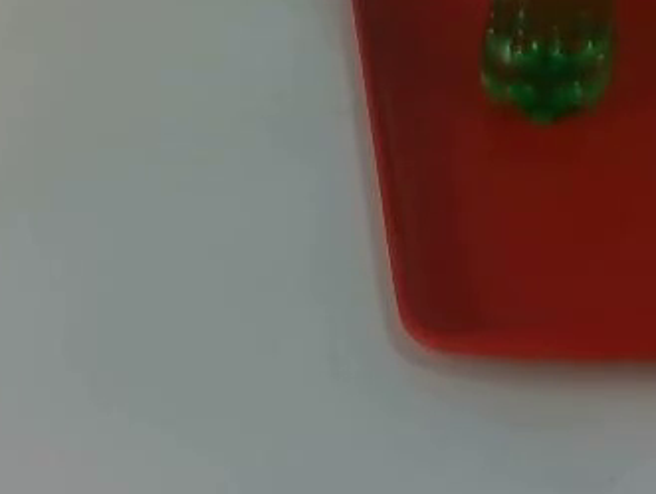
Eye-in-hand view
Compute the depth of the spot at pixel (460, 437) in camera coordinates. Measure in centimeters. Approximately 47 cm.
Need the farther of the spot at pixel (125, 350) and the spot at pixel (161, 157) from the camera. Farther: the spot at pixel (161, 157)
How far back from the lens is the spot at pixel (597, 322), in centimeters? 50 cm.
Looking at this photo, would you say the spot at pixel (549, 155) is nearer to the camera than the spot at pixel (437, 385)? no
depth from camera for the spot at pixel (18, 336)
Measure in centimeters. It's roughly 52 cm from the lens.
